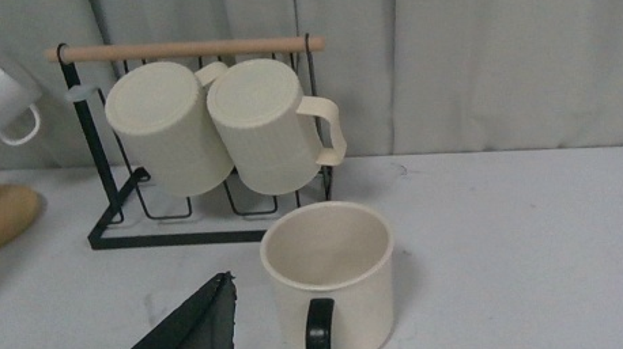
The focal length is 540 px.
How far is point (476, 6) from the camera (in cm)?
53.0
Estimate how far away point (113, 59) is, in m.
0.48
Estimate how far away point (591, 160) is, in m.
0.64
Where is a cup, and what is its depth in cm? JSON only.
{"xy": [325, 255], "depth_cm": 45.2}
